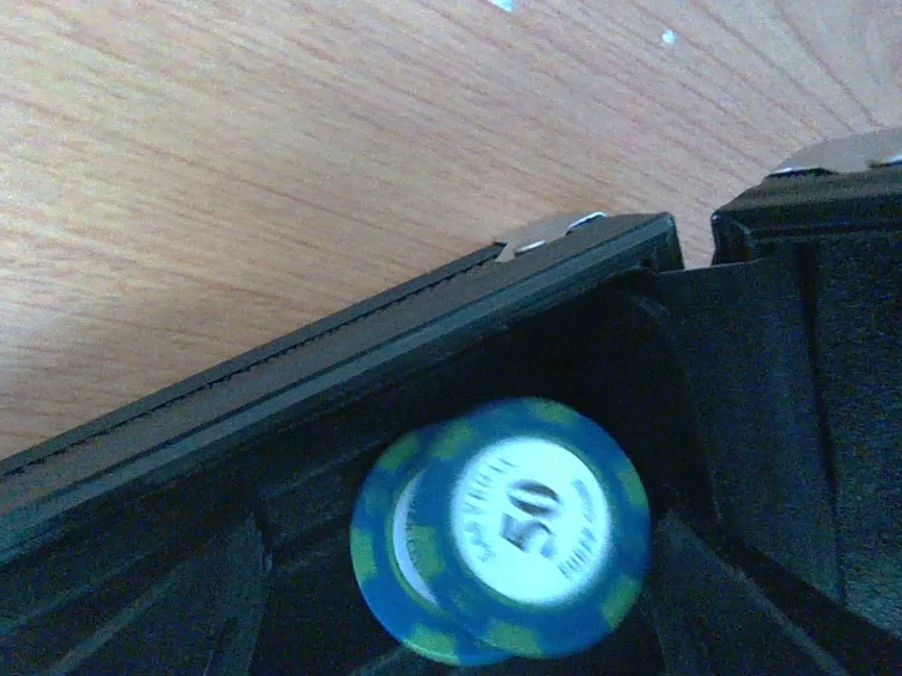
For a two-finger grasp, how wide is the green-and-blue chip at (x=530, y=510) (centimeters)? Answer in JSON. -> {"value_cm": 3.5}
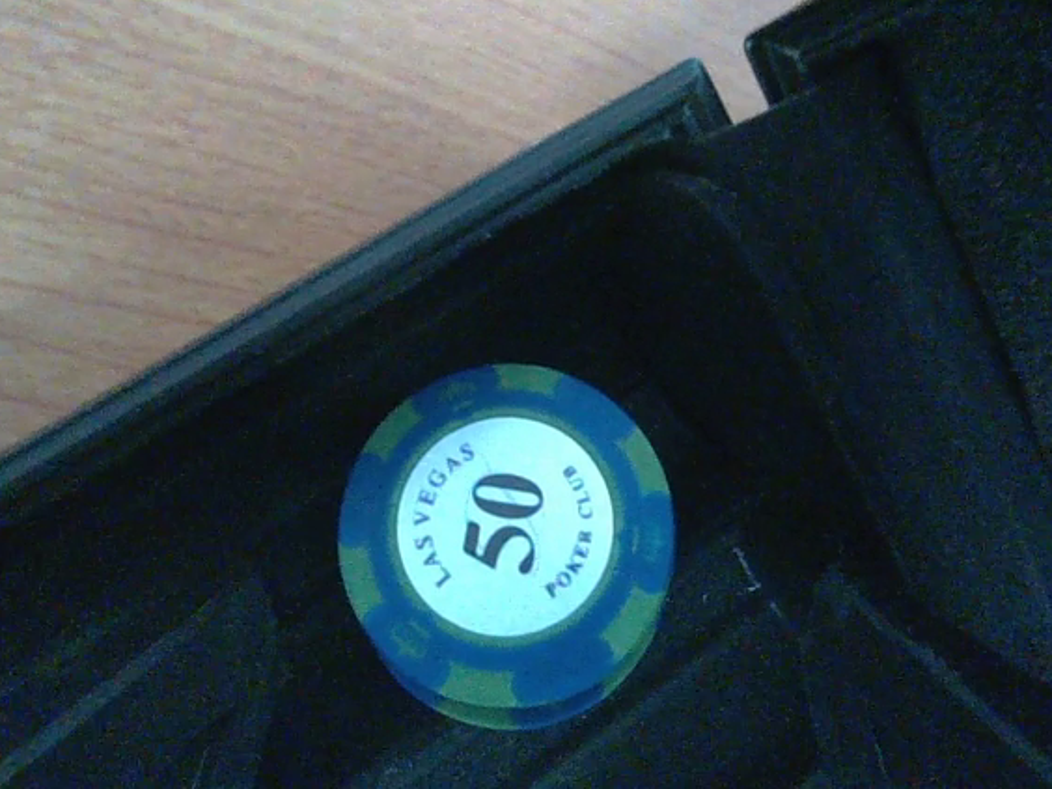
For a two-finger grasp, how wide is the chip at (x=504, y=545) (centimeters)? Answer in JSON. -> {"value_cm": 3.9}
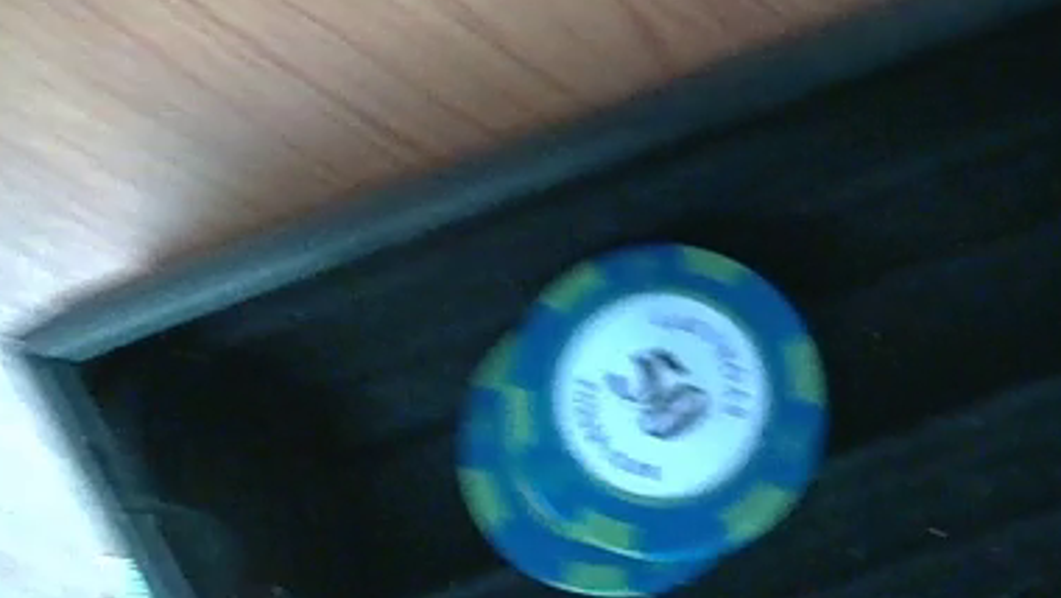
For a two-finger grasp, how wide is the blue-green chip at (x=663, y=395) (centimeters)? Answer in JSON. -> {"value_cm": 4.1}
